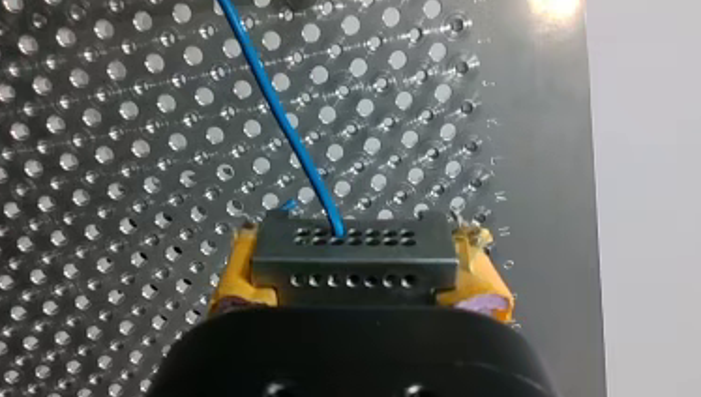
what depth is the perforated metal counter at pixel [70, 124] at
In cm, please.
30.0 cm
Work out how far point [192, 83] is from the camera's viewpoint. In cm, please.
29.6 cm
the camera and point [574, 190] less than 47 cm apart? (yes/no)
yes
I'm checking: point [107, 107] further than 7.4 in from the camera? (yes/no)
yes
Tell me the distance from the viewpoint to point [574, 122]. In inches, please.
12.5 in
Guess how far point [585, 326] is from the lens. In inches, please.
13.8 in
